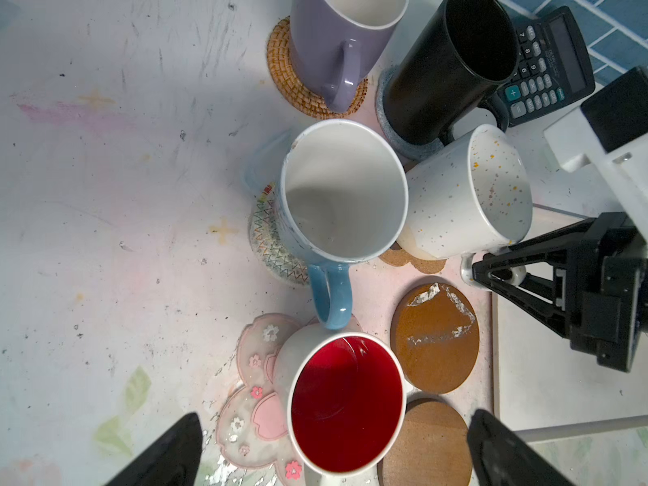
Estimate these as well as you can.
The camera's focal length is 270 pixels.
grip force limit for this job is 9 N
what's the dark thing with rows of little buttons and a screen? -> it's a calculator.
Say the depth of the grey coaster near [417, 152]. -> Somewhere near 0.320 m.
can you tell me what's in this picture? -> several mugs and coasters sit on a scuffed, paint-stained white surface, with a black and white robotic gripper reaching in from the right.
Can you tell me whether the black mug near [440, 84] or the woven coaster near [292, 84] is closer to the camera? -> The black mug, by the look of it.
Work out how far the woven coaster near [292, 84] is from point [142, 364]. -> It's about 0.267 m.
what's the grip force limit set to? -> the grip force limit is 9 N.
